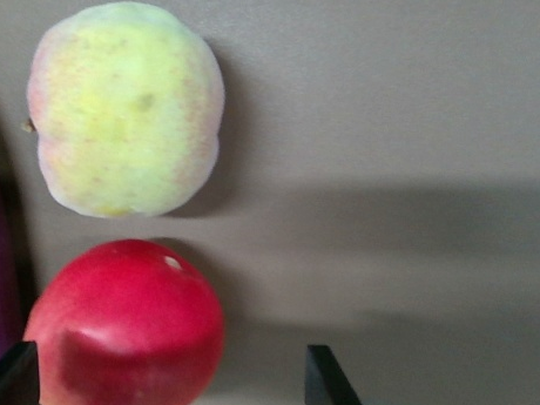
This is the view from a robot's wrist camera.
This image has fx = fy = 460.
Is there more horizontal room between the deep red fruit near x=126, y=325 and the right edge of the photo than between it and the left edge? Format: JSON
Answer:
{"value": "yes"}
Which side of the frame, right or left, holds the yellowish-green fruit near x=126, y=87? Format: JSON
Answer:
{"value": "left"}
